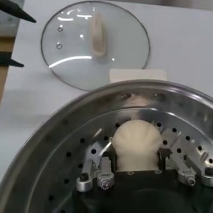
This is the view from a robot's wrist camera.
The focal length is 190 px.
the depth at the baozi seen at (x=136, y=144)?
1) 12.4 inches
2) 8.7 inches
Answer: 2
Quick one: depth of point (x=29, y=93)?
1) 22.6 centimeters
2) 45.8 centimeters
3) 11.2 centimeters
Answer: 2
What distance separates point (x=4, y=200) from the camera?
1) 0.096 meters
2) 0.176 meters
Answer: 2
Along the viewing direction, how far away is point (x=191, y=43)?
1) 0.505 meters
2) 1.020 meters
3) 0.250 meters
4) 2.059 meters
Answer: 1
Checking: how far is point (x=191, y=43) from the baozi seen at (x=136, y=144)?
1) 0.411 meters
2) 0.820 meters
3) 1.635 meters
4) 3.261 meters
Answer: 1
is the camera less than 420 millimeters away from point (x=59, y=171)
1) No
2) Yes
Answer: 2
